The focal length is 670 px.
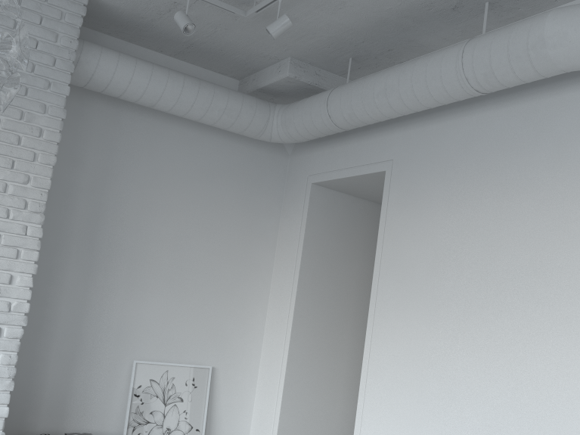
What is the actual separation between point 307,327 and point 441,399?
175cm

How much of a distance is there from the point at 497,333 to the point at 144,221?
2.79 metres

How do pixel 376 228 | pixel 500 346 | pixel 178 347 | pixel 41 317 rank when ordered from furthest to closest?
pixel 376 228, pixel 178 347, pixel 41 317, pixel 500 346

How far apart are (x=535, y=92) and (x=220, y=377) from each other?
3252 mm

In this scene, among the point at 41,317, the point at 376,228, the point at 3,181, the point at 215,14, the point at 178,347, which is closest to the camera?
the point at 3,181

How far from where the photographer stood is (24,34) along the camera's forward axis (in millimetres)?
1895

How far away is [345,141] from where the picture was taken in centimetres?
515

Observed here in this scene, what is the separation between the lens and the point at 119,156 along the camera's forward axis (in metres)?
5.06

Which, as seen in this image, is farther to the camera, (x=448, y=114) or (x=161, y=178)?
(x=161, y=178)

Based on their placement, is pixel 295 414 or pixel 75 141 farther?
pixel 295 414

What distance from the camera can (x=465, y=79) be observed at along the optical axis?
3587 millimetres

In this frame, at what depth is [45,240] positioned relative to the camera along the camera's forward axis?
4759mm

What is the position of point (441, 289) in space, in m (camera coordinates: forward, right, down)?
(3.98, 0.91, 0.43)

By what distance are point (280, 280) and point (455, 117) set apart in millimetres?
2138

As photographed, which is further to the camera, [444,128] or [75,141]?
[75,141]

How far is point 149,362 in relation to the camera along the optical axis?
5.06 metres

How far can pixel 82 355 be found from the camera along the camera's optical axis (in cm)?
485

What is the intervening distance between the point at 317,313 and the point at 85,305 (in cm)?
179

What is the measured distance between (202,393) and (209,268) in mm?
976

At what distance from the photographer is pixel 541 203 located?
11.4 ft

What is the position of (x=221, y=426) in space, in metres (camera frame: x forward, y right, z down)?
(5.38, -0.55, 1.67)

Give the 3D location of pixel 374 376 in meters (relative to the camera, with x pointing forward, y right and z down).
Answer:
(4.34, 0.55, 1.04)

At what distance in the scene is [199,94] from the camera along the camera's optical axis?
4897 millimetres
